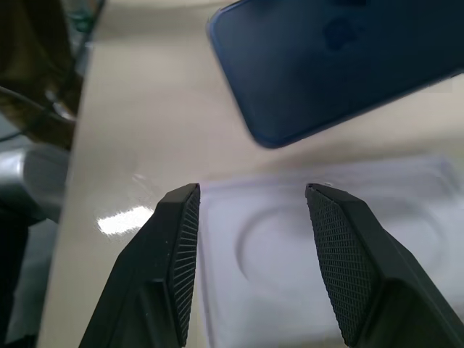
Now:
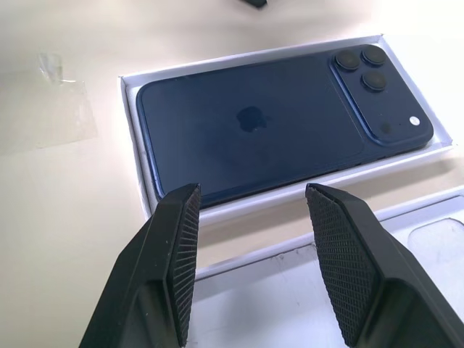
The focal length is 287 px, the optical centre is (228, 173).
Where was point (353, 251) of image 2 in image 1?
on the gripper
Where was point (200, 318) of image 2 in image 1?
out of view
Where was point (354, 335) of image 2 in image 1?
on the gripper
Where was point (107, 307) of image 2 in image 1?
on the gripper
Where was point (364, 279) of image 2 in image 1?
on the gripper
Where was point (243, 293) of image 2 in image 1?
out of view
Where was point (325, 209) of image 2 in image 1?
on the gripper
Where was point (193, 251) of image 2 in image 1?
on the gripper
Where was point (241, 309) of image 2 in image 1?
out of view
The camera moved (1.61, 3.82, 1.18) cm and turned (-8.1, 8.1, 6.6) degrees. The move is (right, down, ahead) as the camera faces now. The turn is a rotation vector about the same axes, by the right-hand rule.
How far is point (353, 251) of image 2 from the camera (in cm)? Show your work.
In image 1: it moves with the camera, so can't triangulate
Estimated depth ≈ 6.7 cm
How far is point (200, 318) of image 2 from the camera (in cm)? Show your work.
In image 1: out of view, so can't triangulate
Estimated depth ≈ 13.3 cm
